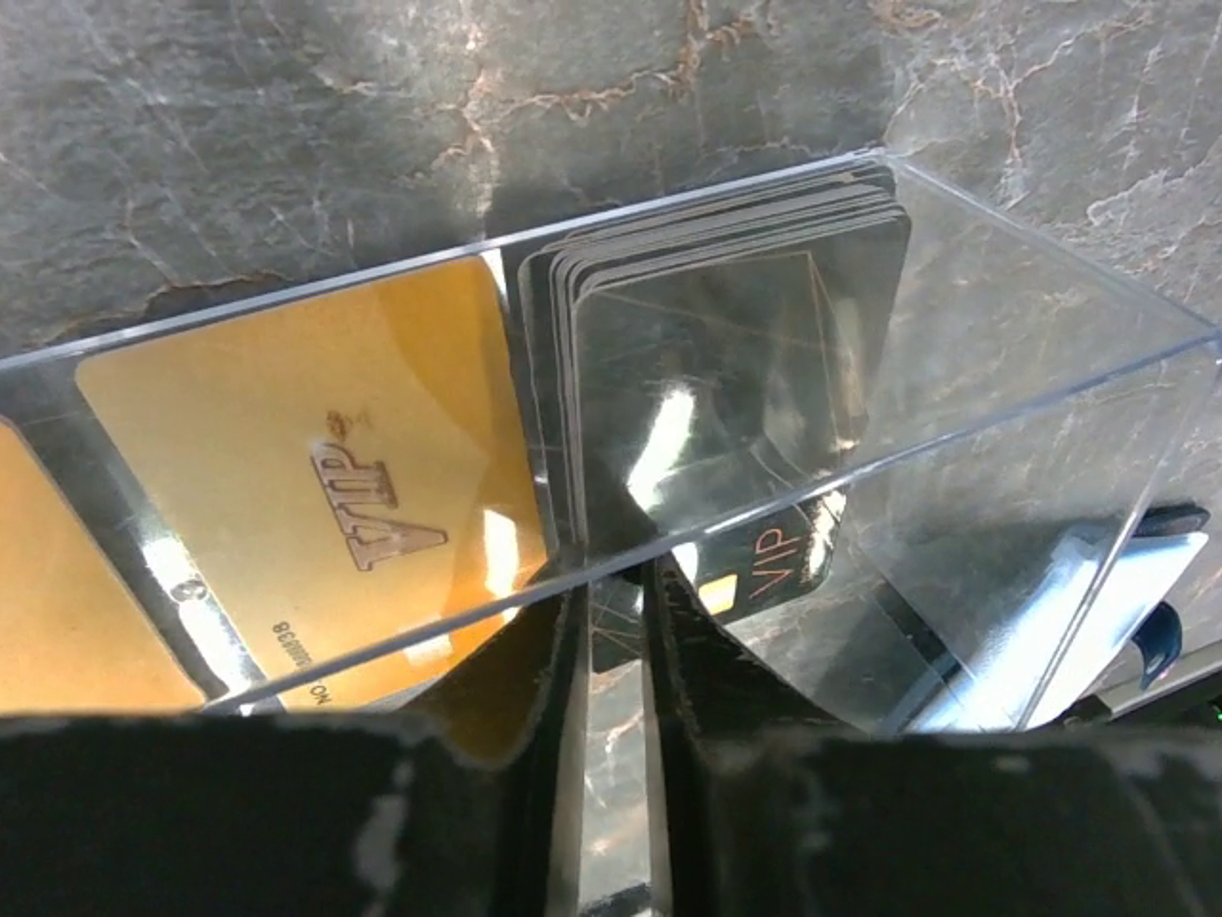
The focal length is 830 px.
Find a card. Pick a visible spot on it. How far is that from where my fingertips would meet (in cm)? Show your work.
Where the fingertips would meet: at (617, 564), depth ~ 14.9 cm
Card: at (308, 421), depth ~ 12.0 cm
Forward = object depth - fingertip depth = 12.0 - 14.9 = -2.9 cm
Right of the fingertips ~ -4.5 cm
Down from the fingertips ~ -2.4 cm
Distance = sqrt(forward**2 + right**2 + down**2) = sqrt((-2.9)**2 + (-4.5)**2 + (-2.4)**2) = 5.9 cm
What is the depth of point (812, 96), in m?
0.125
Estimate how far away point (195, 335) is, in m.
0.108
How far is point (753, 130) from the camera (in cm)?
12.4
